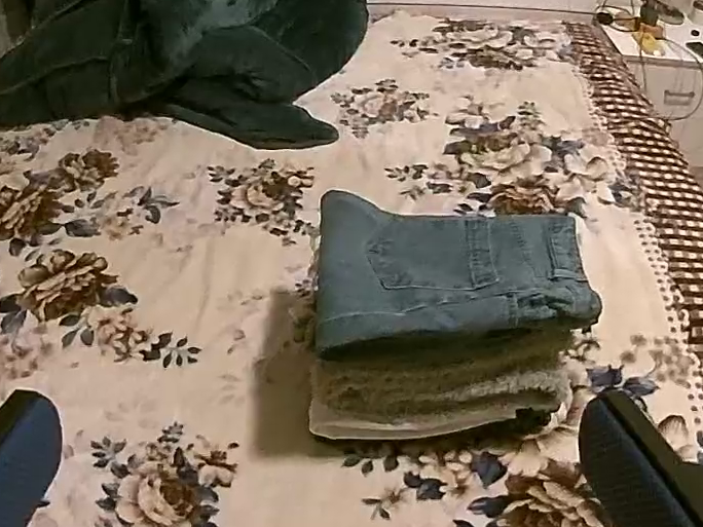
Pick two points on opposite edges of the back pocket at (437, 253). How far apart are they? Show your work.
Actual span ≈ 14.0 cm
Opposite edges: (368, 253), (491, 253)
Apparent span = 491 - 368 = 123 px
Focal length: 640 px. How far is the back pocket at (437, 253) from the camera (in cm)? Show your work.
Depth = focal length * actual span / apparent span = 640 * 14.0 / 123 = 72.8 cm
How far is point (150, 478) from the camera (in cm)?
72.2
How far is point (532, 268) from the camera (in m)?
0.680
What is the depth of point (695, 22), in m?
1.897
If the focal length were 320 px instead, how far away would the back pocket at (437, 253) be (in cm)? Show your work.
Depth = focal length * actual span / apparent span = 320 * 14.0 / 123 = 36.4 cm
